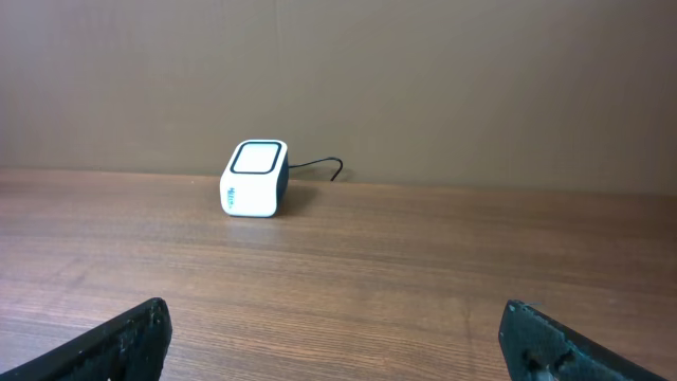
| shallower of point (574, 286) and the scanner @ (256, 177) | point (574, 286) |
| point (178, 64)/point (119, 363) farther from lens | point (178, 64) |
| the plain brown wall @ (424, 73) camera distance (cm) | 54.6 |
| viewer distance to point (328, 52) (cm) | 55.9 |
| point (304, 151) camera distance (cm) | 64.0 |
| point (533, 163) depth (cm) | 57.5 |
